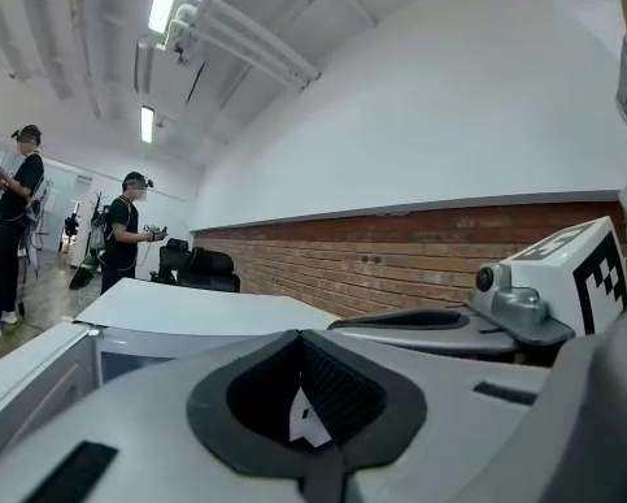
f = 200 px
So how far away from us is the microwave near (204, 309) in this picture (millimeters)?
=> 293 mm.
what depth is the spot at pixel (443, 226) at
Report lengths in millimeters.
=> 771 mm.
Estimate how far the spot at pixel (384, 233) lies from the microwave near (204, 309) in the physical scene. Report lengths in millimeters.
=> 880 mm.
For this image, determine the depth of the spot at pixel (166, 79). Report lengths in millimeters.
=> 1348 mm.
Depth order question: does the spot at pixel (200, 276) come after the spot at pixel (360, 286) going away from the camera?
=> Yep.
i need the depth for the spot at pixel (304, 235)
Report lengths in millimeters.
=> 1380 mm.
